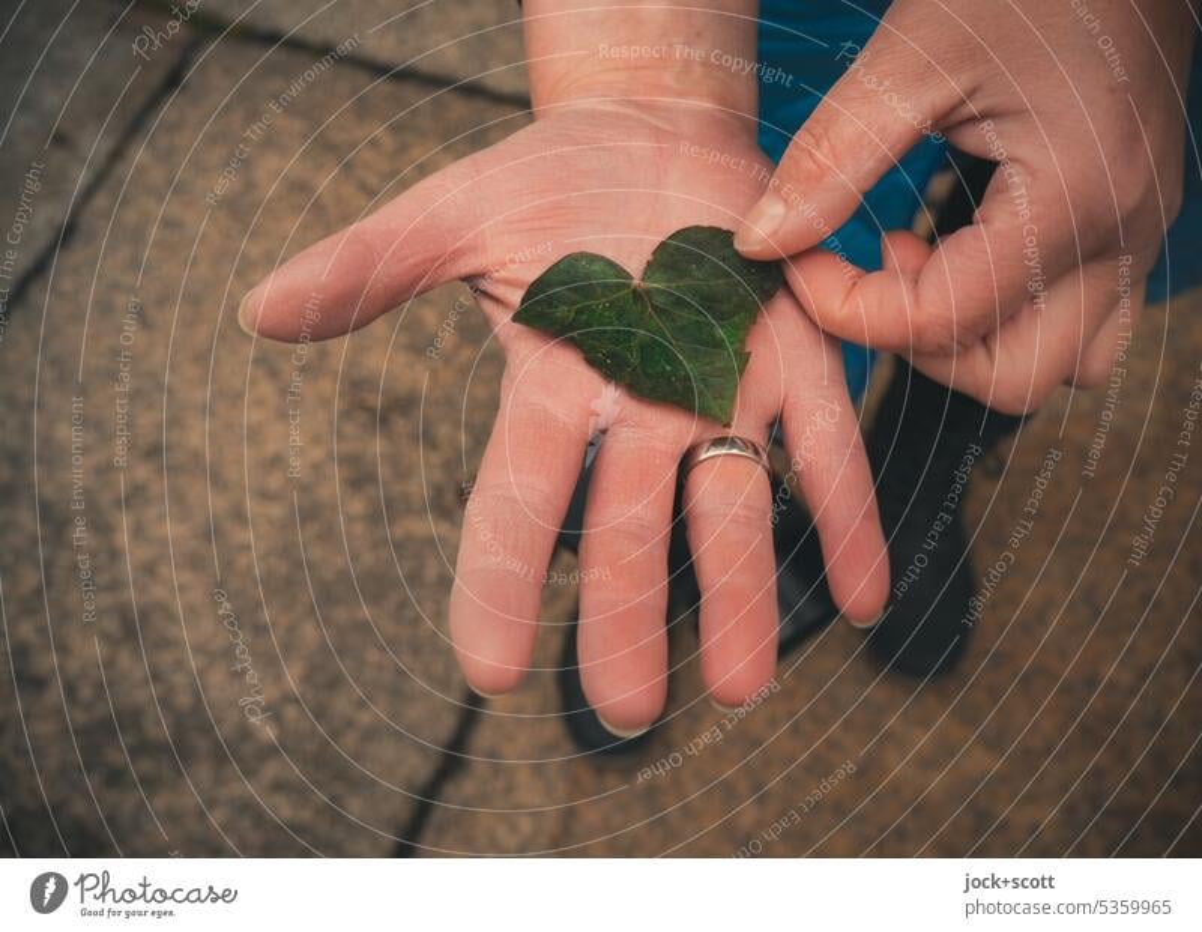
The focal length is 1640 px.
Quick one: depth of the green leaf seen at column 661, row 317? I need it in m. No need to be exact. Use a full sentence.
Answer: The range from the camera to the green leaf seen at column 661, row 317 is 0.41 m.
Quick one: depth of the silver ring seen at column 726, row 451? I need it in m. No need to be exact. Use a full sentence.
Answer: The range from the camera to the silver ring seen at column 726, row 451 is 0.42 m.
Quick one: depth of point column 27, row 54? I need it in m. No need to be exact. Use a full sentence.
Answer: The range from the camera to point column 27, row 54 is 0.43 m.
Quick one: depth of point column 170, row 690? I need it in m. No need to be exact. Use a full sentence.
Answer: The range from the camera to point column 170, row 690 is 0.43 m.
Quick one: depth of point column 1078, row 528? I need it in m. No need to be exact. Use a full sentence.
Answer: The range from the camera to point column 1078, row 528 is 0.47 m.
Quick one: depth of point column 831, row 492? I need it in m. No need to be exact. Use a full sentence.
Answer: The range from the camera to point column 831, row 492 is 0.44 m.
